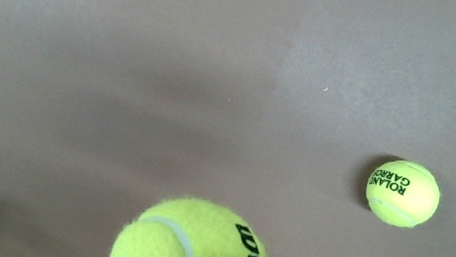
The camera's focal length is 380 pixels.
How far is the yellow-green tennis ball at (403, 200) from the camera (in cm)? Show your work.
True span ~ 6.6 cm
Endpoints: (403, 160), (403, 226)
Span in the image = 226 - 160 = 66 px
Distance from the camera = focal length * true span / span in the image = 380 * 6.6 / 66 = 38.0 cm
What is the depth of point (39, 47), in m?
0.464
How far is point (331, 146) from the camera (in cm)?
43.0
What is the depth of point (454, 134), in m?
0.408
